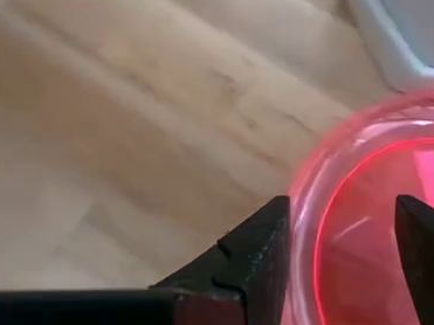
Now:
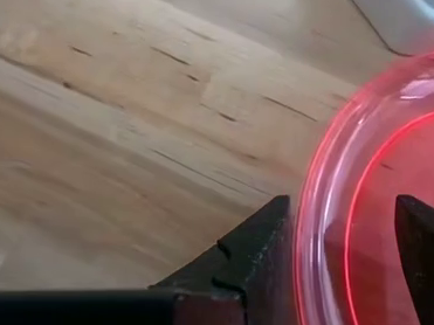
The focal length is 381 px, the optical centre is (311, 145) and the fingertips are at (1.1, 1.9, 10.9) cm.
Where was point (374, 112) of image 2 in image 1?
[362, 134]
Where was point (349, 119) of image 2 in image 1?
[340, 137]
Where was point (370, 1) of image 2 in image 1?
[377, 46]
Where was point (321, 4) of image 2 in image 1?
[339, 42]
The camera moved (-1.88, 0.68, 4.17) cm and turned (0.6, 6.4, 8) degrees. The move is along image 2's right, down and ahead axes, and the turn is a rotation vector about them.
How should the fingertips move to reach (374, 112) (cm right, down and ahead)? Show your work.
Match in image 1: (362, 134)
Lens distortion: small
With the camera's turn undone = (362, 134) rotated by (-0.6, -6.4, -8) degrees = (318, 134)
Parallax in x = 318 − 374 = -56 px
Pixels from centre = 318 − 311 = 7 px
Depth = (focal length × move right − pixels from centre × move ahead) ÷ parallax = (381 × (-1.88) − 7 × 4.17) ÷ (-56) = (-716.28 − 29.19) ÷ (-56) = -745.47 ÷ (-56) = 13.3 cm
Right of the camera = (x − centre x) × depth ÷ focal length = (374 − 311) × 13.3 ÷ 381 = 2.2 cm
Down from the camera = (y − centre y) × depth ÷ focal length = (112 − 145) × 13.3 ÷ 381 = -1.2 cm
From the fingertips = (right, down, depth) − fingertips = (2.2, -1.2, 13.3) − (1.1, 1.9, 10.9) = (1.1, -3.1, 2.4) cm
Between the fingers? no
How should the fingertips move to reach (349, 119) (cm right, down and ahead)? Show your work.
Match in image 1: (340, 137)
Lens distortion: small
With the camera's turn undone = (340, 137) rotated by (-0.6, -6.4, -8) degrees = (296, 140)
Parallax in x = 296 − 349 = -53 px
Pixels from centre = 296 − 311 = -15 px
Depth = (focal length × move right − pixels from centre × move ahead) ÷ parallax = (381 × (-1.88) − (-15) × 4.17) ÷ (-53) = (-716.28 − (-62.55)) ÷ (-53) = -653.73 ÷ (-53) = 12.3 cm
Right of the camera = (x − centre x) × depth ÷ focal length = (349 − 311) × 12.3 ÷ 381 = 1.2 cm
Down from the camera = (y − centre y) × depth ÷ focal length = (119 − 145) × 12.3 ÷ 381 = -0.8 cm
From the fingertips = (right, down, depth) − fingertips = (1.2, -0.8, 12.3) − (1.1, 1.9, 10.9) = (0.1, -2.7, 1.4) cm
Between the fingers? no
